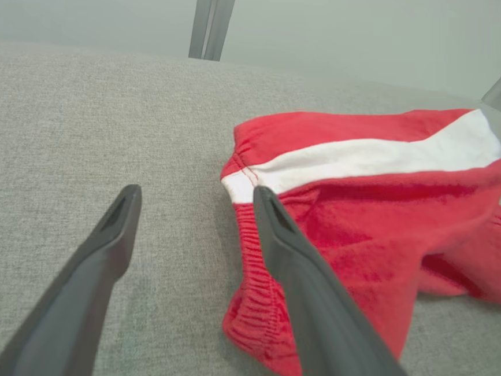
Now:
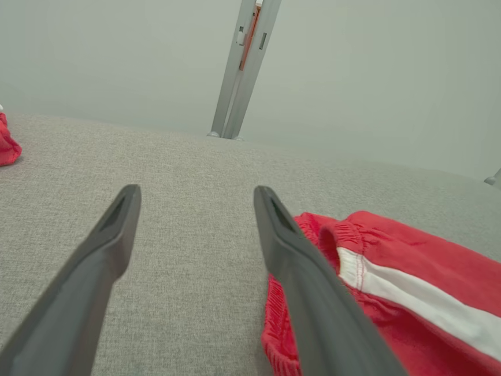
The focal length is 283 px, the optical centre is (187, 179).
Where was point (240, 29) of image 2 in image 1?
out of view
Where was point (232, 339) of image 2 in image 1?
[222, 288]
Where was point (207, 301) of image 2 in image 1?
[188, 244]
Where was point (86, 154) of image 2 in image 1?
[29, 79]
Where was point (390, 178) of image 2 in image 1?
[389, 97]
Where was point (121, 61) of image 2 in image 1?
out of view
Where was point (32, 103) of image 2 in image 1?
out of view
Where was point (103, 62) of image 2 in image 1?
out of view
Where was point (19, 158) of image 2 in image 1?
out of view
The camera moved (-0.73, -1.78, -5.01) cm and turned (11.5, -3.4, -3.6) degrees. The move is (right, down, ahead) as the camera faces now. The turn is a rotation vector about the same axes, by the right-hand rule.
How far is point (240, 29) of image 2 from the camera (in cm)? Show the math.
In image 1: out of view, so can't triangulate
Estimated depth: about 63.2 cm
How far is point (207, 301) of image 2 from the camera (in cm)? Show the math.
In image 1: (188, 244)
Lens distortion: small
Corrected for the turn = (188, 244) rotated by (-11.5, 3.4, 3.6) degrees = (199, 308)
Parallax in x = 199 - 207 = -8 px, too small to triangulate
Estimated depth: about 20.3 cm
